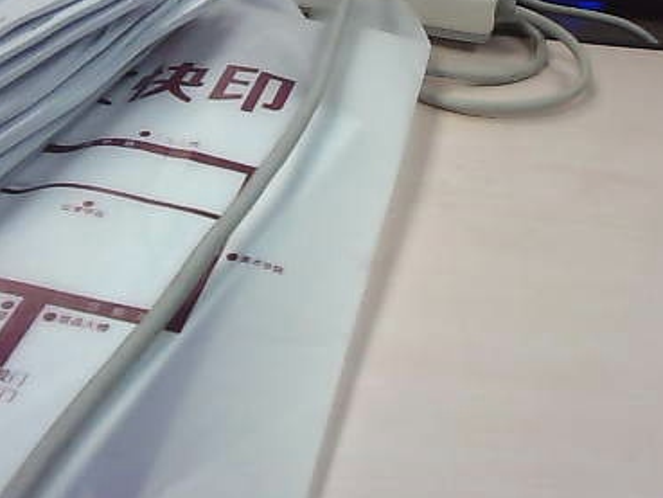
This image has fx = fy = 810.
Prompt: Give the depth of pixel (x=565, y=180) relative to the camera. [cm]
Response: 38.5 centimetres or so.

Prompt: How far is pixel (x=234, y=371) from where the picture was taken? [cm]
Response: It's about 27.3 centimetres away.

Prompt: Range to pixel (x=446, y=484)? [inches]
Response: Approximately 10.0 inches.

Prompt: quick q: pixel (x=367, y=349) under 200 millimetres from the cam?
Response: No.

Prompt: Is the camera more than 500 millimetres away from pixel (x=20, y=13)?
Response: No.

